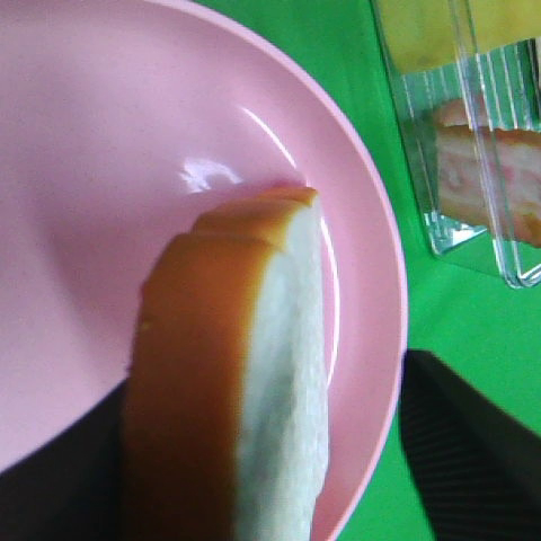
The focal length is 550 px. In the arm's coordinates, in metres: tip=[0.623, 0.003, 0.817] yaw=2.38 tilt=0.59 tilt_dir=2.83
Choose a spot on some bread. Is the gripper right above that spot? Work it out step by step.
Bread: pixel (224, 433)
Where the gripper would land: (160, 314)
Offset right in the image ~ -0.032 m (as if seen from straight overhead; perspective puts the point's pixel right of the landing spot)
Offset up in the image ~ 0.013 m (as if seen from straight overhead; perspective puts the point's pixel below the landing spot)
Image right, in the arm's axes = (cos(yaw), sin(yaw)) = (cos(2.38), sin(2.38)) = (-0.724, 0.690)
Image up, in the arm's axes = (-sin(yaw), cos(yaw)) = (-0.690, -0.724)
Move = offset right * image right + offset up * image up = -0.032 * (-0.724, 0.690) + 0.013 * (-0.690, -0.724) = (0.014, -0.031) m
Goal = tip + move = (0.623, 0.003) + (0.014, -0.031) = (0.637, -0.028) m
Distance to move = sqrt(0.014**2 + (-0.031)**2) = 0.034 m
Lined up (within 0.02 m)? 0.034 >= 0.02, so no
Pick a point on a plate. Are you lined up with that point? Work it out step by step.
Plate: pixel (91, 123)
Where the gripper would land: (160, 314)
Offset right in the image ~ -0.020 m
Offset up in the image ~ 0.062 m
Image right, in the arm's axes = (cos(yaw), sin(yaw)) = (cos(2.38), sin(2.38)) = (-0.724, 0.690)
Image up, in the arm's axes = (-sin(yaw), cos(yaw)) = (-0.690, -0.724)
Move = offset right * image right + offset up * image up = -0.020 * (-0.724, 0.690) + 0.062 * (-0.690, -0.724) = (-0.028, -0.059) m
Goal = tip + move = (0.623, 0.003) + (-0.028, -0.059) = (0.595, -0.056) m
Distance to move = sqrt((-0.028)**2 + (-0.059)**2) = 0.065 m
Lined up (within 0.02 m)? 0.065 >= 0.02, so no
